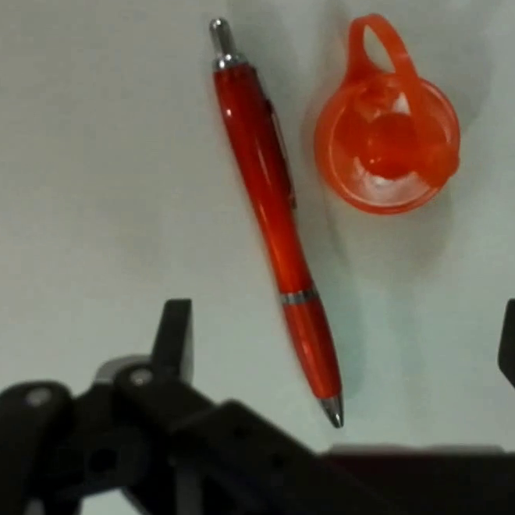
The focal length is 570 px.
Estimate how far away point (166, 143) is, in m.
0.172
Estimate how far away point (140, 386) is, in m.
0.112
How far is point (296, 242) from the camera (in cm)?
17.8
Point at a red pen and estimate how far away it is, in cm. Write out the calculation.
Pixel: (277, 216)
Edges: (218, 19), (343, 422)
Apparent size = √((343 − 218)² + (422 − 19)²) = 422 px
True size ≈ 13.8 cm
Depth = focal length × true size ÷ apparent size = 570 × 13.8 ÷ 422 = 18.6 cm
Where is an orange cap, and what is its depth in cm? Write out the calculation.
Pixel: (387, 150)
Edges: (317, 166), (429, 82)
Apparent size = √((429 − 317)² + (166 − 82)²) = 140 px
True size ≈ 3.8 cm
Depth = focal length × true size ÷ apparent size = 570 × 3.8 ÷ 140 = 15.5 cm
